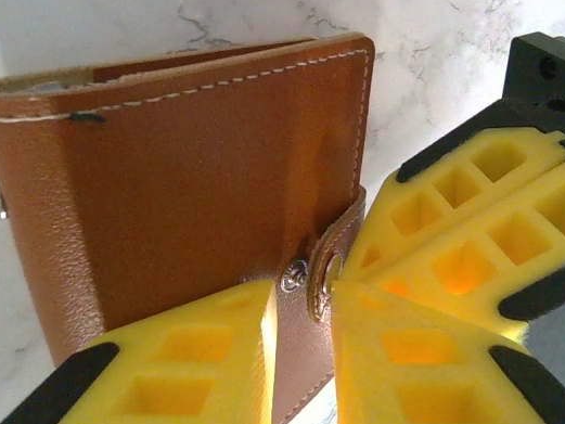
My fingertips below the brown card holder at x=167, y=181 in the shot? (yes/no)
yes
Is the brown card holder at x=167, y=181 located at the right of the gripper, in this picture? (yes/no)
no
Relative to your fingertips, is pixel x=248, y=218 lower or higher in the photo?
higher
